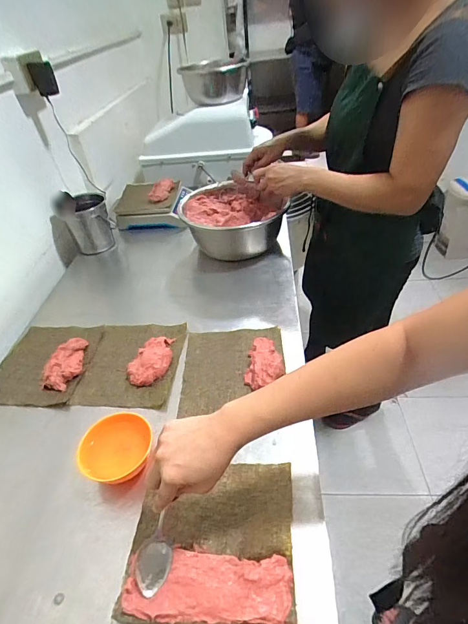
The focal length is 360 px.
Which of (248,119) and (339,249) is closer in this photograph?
(339,249)

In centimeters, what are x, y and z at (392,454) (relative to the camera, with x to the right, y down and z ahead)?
(56.9, 51.1, 129.6)

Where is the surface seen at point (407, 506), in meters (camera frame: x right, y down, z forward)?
(0.572, 0.642, 1.191)

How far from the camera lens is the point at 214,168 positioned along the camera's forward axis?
1.470 m

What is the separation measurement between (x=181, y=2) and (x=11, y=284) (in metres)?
2.020

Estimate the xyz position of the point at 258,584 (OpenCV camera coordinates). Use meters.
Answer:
(0.027, 0.305, 0.405)

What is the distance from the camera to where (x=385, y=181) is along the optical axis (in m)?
0.730

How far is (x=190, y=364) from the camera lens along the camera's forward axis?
686 mm

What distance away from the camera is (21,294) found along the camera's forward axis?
3.002ft

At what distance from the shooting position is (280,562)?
419 mm

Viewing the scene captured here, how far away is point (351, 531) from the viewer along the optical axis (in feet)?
3.803

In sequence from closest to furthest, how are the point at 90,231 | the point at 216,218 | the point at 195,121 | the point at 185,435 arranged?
the point at 185,435
the point at 216,218
the point at 90,231
the point at 195,121

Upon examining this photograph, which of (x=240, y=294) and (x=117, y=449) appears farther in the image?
(x=240, y=294)

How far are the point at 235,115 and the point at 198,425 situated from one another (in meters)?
1.346

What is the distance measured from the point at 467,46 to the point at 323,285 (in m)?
0.744

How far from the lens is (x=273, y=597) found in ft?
1.303

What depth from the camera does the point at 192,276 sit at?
90.4 centimetres

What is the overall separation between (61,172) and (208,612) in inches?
43.27

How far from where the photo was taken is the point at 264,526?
1.483 feet

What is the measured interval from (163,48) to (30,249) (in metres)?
1.678

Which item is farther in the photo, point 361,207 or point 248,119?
point 248,119

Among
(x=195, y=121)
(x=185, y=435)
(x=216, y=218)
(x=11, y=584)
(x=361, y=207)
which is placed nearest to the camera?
(x=185, y=435)

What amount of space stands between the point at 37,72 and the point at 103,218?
0.369 metres
